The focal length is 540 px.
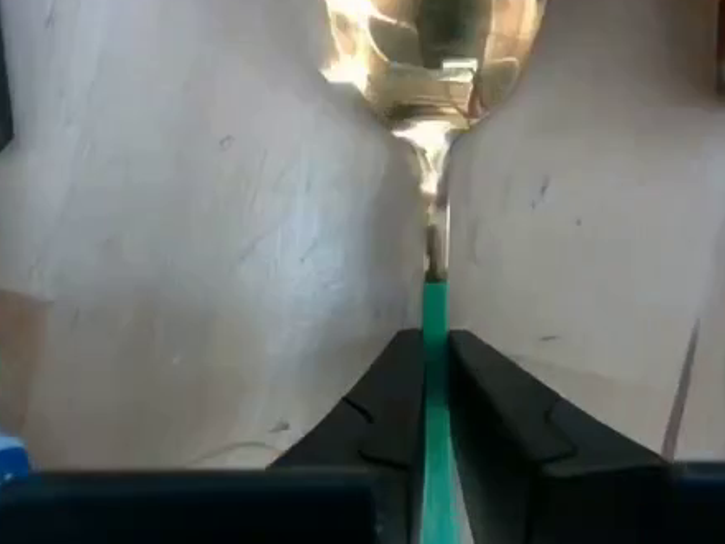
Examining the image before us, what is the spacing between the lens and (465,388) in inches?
3.36

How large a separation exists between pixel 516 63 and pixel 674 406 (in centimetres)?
7.2

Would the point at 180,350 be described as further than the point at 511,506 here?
Yes

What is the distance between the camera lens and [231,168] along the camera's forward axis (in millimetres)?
104

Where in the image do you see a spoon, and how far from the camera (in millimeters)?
(432, 75), 95 millimeters

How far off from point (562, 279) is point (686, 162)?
0.032 m

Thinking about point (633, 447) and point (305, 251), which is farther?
point (305, 251)

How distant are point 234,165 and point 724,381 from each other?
0.103 metres

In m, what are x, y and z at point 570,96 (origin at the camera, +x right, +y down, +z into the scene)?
(0.039, -0.033, 0.098)

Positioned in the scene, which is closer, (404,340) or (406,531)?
(406,531)

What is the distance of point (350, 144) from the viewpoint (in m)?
0.102

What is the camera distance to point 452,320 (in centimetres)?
10.3

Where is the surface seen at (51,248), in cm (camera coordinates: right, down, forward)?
(-6.0, -0.5, 10.8)

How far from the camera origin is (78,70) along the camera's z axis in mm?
105

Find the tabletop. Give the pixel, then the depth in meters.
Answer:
[167, 223], 0.106 meters

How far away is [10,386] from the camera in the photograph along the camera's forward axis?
0.361 feet

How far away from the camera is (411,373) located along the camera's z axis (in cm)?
8.4

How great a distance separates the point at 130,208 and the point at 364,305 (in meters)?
0.049

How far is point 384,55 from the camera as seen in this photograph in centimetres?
9.5
